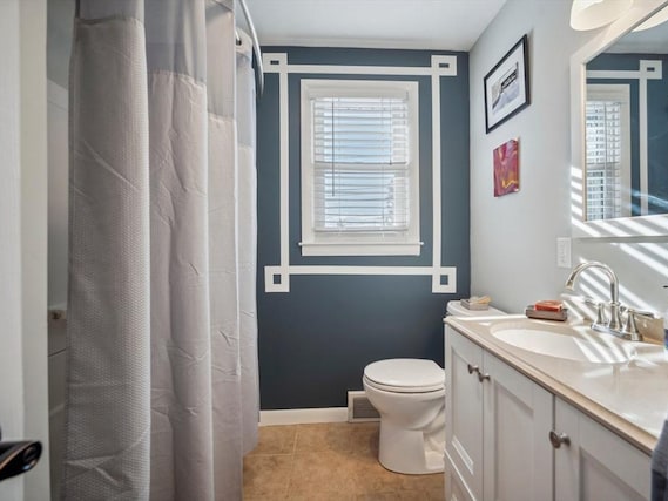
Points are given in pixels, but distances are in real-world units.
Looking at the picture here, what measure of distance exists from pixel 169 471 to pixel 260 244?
1409 millimetres

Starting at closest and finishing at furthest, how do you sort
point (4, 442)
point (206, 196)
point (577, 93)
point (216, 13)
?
point (4, 442)
point (206, 196)
point (216, 13)
point (577, 93)

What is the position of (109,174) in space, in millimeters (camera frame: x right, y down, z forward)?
(-415, -142, 603)

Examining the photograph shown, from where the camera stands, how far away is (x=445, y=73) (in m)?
2.07

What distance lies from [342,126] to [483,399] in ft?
5.80

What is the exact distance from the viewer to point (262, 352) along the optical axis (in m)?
2.08

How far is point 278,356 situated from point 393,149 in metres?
1.58

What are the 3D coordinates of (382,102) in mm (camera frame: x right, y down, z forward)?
(328, -993, 2091)

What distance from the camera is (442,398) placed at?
5.02 ft

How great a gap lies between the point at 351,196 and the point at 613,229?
139 centimetres

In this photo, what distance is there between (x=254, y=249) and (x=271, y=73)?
1272mm

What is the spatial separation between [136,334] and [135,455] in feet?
0.73

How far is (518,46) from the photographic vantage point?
4.99 ft

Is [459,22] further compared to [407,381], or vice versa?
[459,22]

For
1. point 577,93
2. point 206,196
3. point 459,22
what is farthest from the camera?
point 459,22

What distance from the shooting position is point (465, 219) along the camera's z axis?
6.91 ft

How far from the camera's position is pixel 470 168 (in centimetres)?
209

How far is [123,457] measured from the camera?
59 centimetres

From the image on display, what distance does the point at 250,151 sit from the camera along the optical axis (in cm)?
142

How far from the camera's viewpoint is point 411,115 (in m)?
2.09

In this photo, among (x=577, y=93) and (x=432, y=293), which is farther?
(x=432, y=293)

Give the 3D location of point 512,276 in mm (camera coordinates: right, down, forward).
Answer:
(962, 138, 1643)

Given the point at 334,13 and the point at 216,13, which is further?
the point at 334,13
